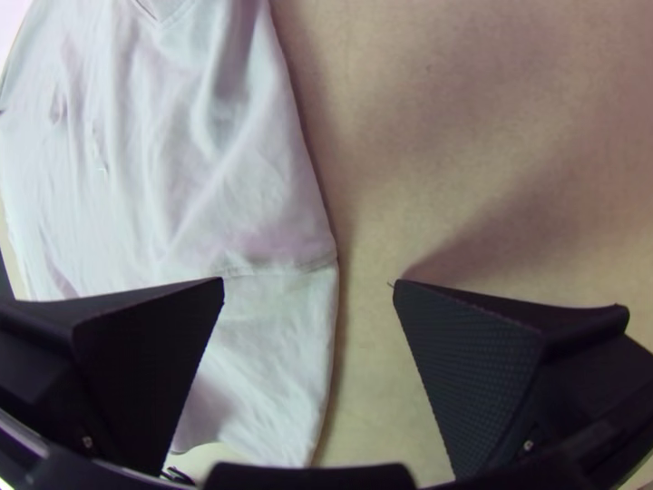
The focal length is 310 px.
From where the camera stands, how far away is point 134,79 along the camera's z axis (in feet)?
0.46

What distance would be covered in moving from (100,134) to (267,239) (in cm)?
15.0

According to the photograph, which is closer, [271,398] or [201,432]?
[271,398]

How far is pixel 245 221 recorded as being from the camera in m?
0.14

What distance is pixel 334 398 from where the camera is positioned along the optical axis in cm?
15.1

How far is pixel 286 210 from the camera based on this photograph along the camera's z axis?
128 mm

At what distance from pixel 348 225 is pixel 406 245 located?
24mm

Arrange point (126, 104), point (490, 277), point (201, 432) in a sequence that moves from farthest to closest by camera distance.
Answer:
point (201, 432) > point (126, 104) > point (490, 277)

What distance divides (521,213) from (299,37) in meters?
0.11

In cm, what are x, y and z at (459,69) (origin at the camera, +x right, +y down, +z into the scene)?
(4.7, -5.9, 8.8)

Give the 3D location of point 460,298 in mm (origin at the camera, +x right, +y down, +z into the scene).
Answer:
(34, 14, 74)

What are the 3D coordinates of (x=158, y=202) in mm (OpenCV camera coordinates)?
(-94, -22, 155)

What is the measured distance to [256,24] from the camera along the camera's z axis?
10.7 centimetres

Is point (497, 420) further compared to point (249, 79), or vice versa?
point (249, 79)

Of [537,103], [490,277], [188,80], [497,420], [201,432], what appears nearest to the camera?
[497,420]

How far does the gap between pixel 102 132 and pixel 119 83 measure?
3.7 cm

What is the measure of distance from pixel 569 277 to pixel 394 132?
0.09 metres

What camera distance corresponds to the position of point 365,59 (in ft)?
0.32

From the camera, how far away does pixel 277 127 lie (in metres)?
0.12

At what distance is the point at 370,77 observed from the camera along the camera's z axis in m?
0.10

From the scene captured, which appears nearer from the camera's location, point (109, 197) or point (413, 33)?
point (413, 33)

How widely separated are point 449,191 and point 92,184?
0.23 m

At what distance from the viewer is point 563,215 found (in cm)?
9.0
